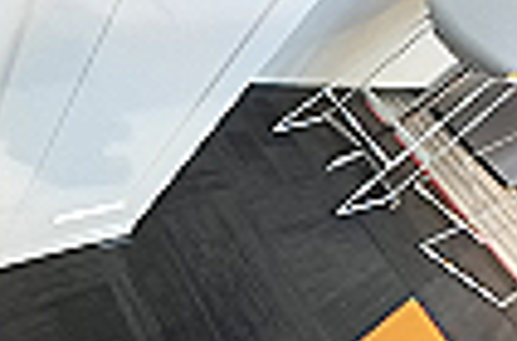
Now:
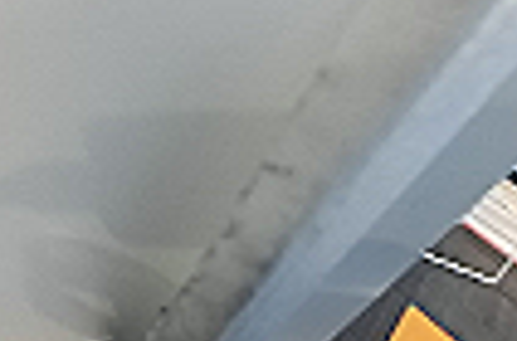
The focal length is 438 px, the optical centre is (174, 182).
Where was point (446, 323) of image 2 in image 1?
[443, 326]
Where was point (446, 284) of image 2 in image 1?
[453, 292]
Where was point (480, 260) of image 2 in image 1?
[494, 281]
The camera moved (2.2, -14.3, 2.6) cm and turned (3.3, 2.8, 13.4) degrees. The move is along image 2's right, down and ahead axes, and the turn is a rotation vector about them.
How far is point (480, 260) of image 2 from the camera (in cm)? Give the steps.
Match in image 1: (494, 281)
Lens distortion: small
Without the rotation = (494, 281) rotated by (-3.3, -2.8, -13.4) degrees = (482, 231)
Parallax in y = 231 - 260 = -29 px
Pixels from centre = 231 - 182 = 49 px
Depth = (focal length × move down - pixels from centre × move ahead) / parallax = (438 × (-14.3) - 49 × 2.6) / (-29) = (-6263.4 - 127.4) / (-29) = -6390.8 / (-29) = 220.4 cm
